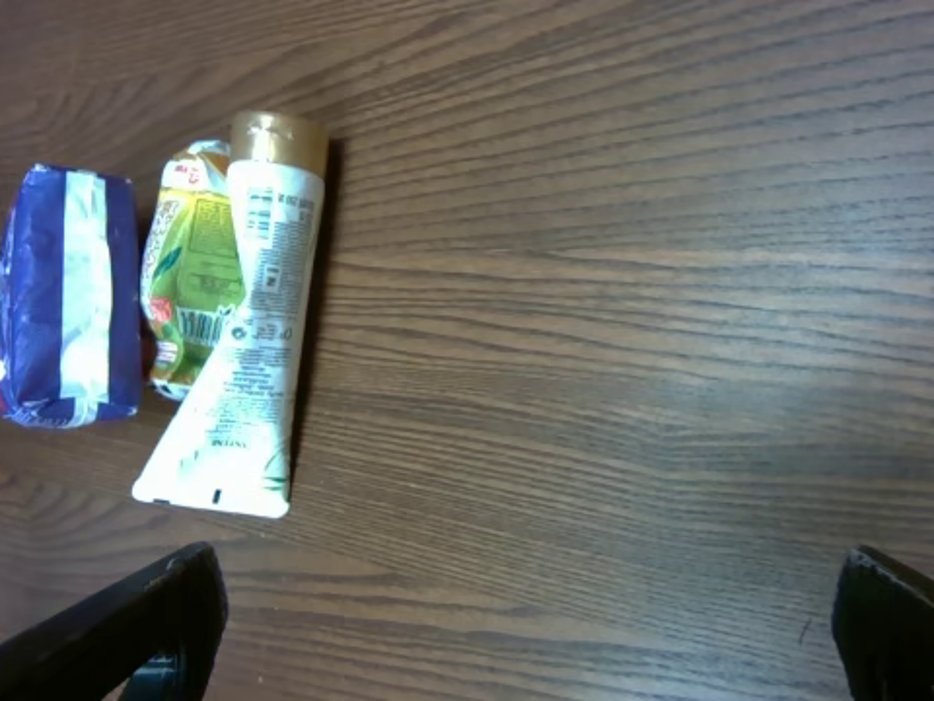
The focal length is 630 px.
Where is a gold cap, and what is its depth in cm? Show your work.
Location: (283, 139)
Opposite edges: (232, 133), (326, 149)
Apparent size = sqrt((326 - 232)^2 + (149 - 133)^2) = 95 px
Real size ≈ 4.5 cm
Distance = focal length * real size / apparent size = 630 * 4.5 / 95 = 29.8 cm
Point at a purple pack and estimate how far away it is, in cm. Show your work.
Location: (61, 343)
Opposite edges: (65, 168), (65, 427)
Apparent size = 427 - 168 = 259 px
Real size ≈ 13.3 cm
Distance = focal length * real size / apparent size = 630 * 13.3 / 259 = 32.4 cm
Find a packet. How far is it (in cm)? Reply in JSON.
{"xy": [191, 271], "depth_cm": 33.8}
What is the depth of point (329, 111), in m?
0.348
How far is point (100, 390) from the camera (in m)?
0.322
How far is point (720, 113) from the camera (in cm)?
25.8
